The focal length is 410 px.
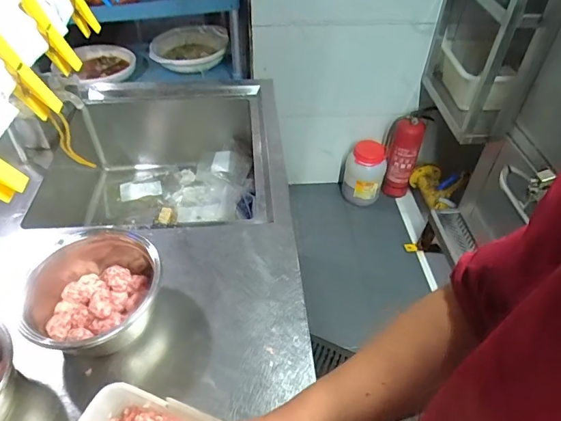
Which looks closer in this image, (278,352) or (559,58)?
(278,352)

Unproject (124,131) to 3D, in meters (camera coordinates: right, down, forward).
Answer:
(-0.501, -0.253, 1.329)

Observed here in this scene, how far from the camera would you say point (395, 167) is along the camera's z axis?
6.303 feet

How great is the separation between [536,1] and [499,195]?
65.6 centimetres

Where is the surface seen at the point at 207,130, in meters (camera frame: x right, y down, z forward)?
(-0.234, -0.256, 1.335)

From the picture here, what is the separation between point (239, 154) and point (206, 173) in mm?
126

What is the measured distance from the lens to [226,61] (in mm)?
1975

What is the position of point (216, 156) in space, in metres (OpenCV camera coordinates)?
(-0.209, -0.178, 1.356)

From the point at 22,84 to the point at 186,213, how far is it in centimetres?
99.5

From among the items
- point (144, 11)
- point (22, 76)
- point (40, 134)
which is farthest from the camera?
point (144, 11)

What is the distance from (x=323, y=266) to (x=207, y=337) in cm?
117.0

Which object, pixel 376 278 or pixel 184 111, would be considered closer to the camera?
pixel 184 111

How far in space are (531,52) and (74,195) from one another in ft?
4.642

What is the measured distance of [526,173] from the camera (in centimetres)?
117.8

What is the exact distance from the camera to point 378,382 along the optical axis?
388mm

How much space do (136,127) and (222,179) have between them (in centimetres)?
33.2

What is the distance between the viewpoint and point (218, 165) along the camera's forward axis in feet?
4.385

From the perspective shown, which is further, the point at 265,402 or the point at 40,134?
the point at 40,134

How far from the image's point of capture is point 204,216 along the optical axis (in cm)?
122.1

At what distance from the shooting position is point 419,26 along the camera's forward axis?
1.494 meters

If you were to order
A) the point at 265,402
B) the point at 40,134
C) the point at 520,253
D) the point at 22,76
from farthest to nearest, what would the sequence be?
the point at 40,134 > the point at 265,402 > the point at 520,253 > the point at 22,76

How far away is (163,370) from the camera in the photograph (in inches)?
24.99

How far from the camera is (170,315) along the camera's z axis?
691mm
